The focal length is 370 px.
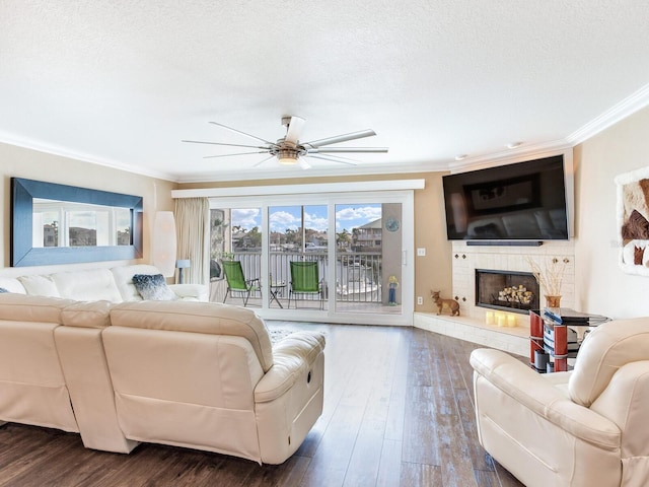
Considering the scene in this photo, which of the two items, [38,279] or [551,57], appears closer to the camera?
[551,57]

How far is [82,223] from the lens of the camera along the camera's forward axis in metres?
4.60

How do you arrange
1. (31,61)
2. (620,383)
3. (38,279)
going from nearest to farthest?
(620,383) < (31,61) < (38,279)

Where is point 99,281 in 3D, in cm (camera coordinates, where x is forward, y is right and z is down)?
(437, -265, 45)

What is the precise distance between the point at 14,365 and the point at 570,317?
12.6ft

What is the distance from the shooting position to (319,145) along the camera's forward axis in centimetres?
315

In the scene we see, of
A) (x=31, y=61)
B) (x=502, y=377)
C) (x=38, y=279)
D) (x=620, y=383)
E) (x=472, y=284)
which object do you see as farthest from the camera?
(x=472, y=284)

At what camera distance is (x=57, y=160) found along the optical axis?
428 centimetres

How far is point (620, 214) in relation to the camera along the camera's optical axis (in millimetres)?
2943

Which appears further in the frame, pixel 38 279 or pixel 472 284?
pixel 472 284

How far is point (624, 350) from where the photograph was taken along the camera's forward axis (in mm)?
1422

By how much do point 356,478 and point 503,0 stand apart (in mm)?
2406

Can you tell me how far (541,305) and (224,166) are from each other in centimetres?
450

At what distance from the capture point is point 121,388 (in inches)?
79.1

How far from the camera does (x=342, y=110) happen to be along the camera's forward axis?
3.01m

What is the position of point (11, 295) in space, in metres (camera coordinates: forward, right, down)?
(2.20, -1.86, 0.31)

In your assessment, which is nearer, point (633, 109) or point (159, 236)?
point (633, 109)

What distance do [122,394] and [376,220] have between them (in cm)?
420

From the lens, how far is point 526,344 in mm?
4023

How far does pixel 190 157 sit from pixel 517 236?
4147 mm

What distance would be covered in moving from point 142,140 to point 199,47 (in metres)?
2.28

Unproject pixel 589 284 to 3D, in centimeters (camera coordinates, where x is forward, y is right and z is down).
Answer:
(365, 261, 40)

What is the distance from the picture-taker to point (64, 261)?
433 cm
